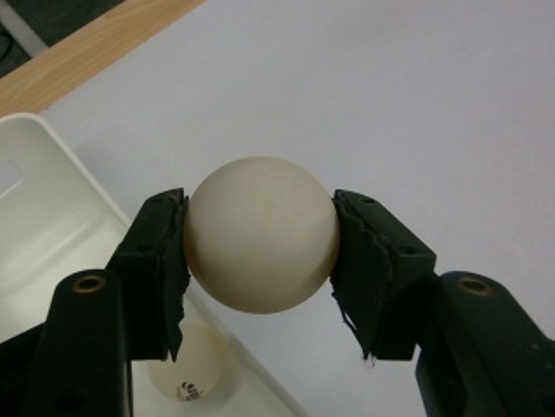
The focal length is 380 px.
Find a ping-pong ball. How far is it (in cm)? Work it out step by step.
Position in the image: (261, 225)
Edges: (184, 234), (337, 234)
Span in pixels = 337 − 184 = 153 px
Physical span ≈ 3.7 cm
Depth = focal length × physical span ÷ span in pixels = 380 × 3.7 ÷ 153 = 9.2 cm
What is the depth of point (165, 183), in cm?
28.7
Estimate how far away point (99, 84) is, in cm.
34.1
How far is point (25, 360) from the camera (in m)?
0.067
